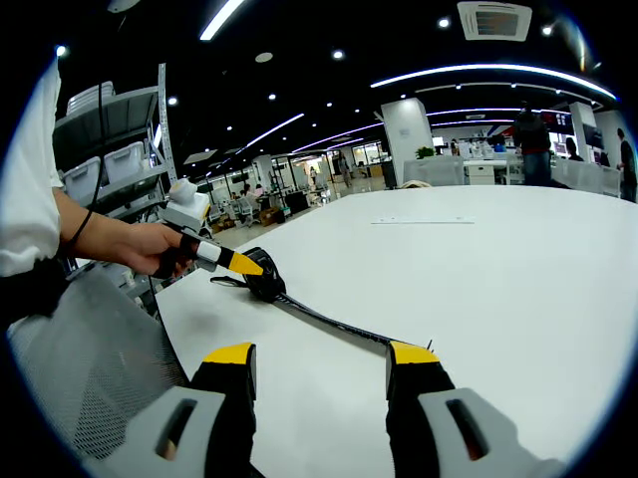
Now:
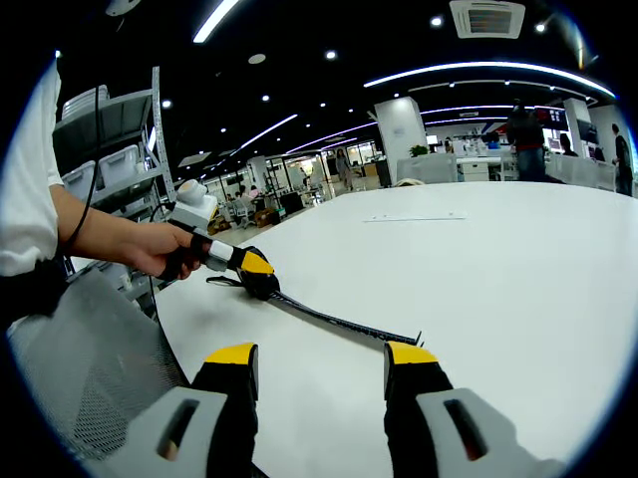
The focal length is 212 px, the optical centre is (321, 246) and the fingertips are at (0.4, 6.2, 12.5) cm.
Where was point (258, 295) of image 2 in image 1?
[263, 296]
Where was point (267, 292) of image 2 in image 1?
[272, 294]
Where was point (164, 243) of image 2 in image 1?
[156, 243]
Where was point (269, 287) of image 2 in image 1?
[274, 289]
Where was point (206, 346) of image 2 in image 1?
[207, 345]
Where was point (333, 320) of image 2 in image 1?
[341, 326]
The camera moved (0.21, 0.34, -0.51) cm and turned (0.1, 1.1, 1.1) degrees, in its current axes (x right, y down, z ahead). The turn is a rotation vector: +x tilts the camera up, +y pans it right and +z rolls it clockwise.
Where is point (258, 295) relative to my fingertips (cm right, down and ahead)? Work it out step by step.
Match in image 1: (263, 296)
Lens distortion: small
Without the rotation = (263, 296) rotated by (-0.1, -1.1, -1.1) degrees = (260, 298)
Disparity in y = 298 − 295 = 3 px, too small to triangulate
Depth by eye ≈ 34.2 cm
Right of the camera ≈ -10.8 cm
Down from the camera ≈ 8.3 cm
Offset = (right, down, depth) − fingertips = (-10.8, 8.3, 34.2) − (0.4, 6.2, 12.5) = (-11.2, 2.1, 21.7) cm
Would the fingertips close on that exact spot? no
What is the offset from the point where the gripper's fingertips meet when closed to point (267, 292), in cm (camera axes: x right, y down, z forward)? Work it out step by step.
Match in image 1: (272, 294)
Lens distortion: small
Without the rotation = (272, 294) rotated by (-0.1, -1.1, -1.1) degrees = (269, 296)
Disparity in y = 296 − 292 = 4 px, too small to triangulate
Depth by eye ≈ 33.7 cm
Right of the camera ≈ -9.0 cm
Down from the camera ≈ 7.6 cm
Offset = (right, down, depth) − fingertips = (-9.0, 7.6, 33.7) − (0.4, 6.2, 12.5) = (-9.4, 1.4, 21.2) cm
Would the fingertips close on that exact spot? no
